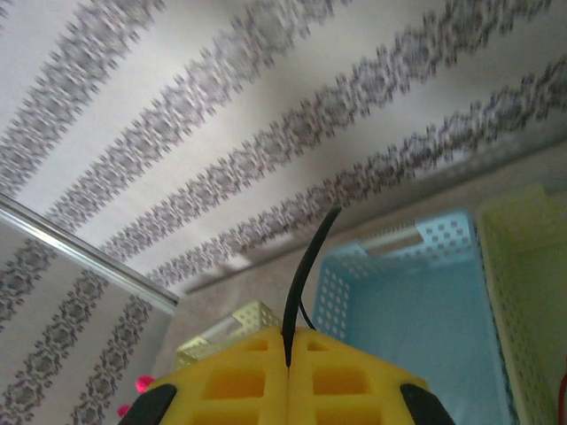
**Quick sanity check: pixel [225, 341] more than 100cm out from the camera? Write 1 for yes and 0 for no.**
0

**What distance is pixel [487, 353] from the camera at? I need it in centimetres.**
Maybe 36cm.

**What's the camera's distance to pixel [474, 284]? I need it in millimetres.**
Depth: 407mm.

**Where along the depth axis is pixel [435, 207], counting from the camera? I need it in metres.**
It's roughly 0.52m from the lens.

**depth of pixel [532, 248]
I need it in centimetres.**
Somewhere near 39cm.

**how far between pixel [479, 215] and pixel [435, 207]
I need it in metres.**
Close to 0.16m.

